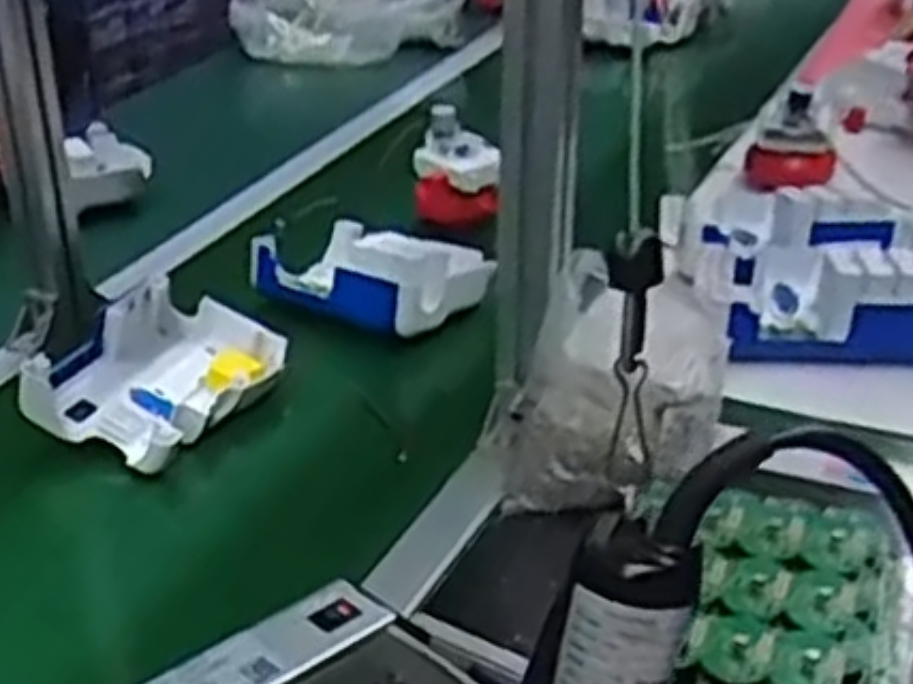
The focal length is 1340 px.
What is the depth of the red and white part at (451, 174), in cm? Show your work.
Edge pixels: (451, 104), (451, 231)
Physical size ≈ 12.2 cm
Apparent size = 231 - 104 = 127 px
Distance = focal length · physical size / apparent size = 1340 · 12.2 / 127 = 128.7 cm
